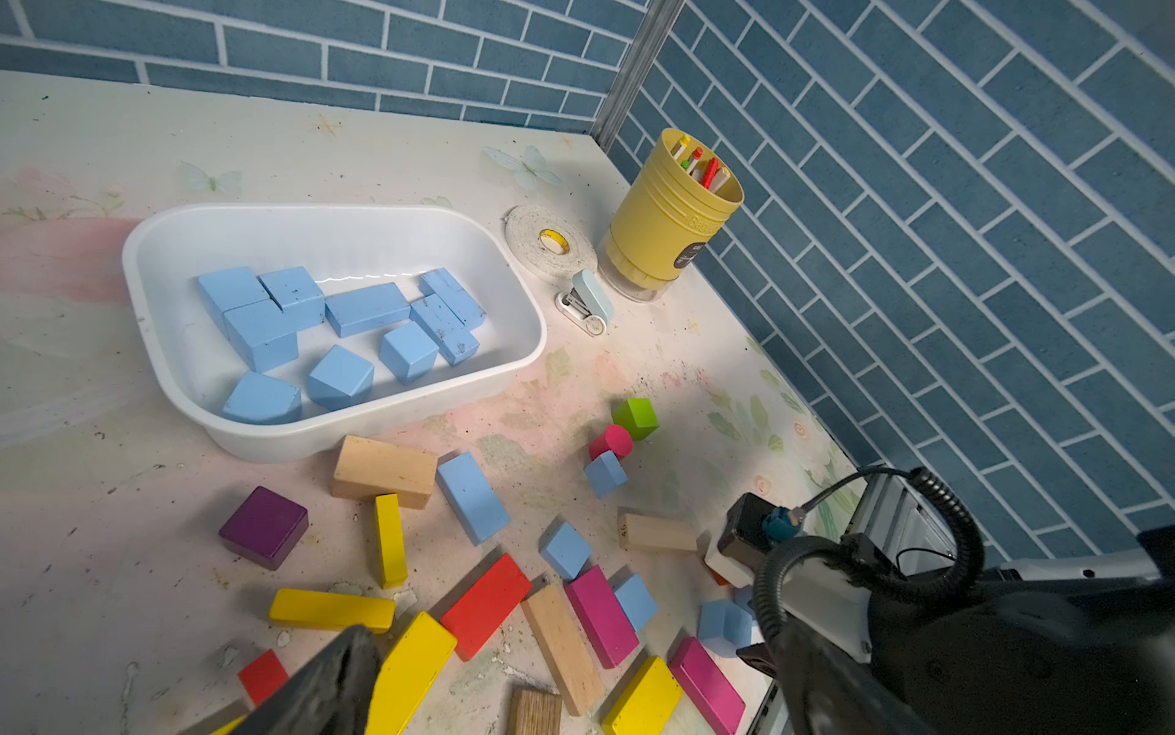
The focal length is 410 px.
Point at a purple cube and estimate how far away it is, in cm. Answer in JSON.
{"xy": [267, 524], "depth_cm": 22.5}
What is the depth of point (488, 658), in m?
0.266
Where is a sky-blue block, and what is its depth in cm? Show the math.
Pixel: (483, 516)
Edges: (448, 460), (493, 534)
Size in pixels = sqrt((493 - 448)^2 + (534 - 460)^2) = 87 px
True size ≈ 6.0 cm
Depth = focal length * true size / size in pixels = 410 * 6.0 / 87 = 28.3 cm
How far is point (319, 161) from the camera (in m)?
0.414
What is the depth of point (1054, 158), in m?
0.442
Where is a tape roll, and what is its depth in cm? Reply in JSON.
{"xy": [548, 243], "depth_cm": 51.3}
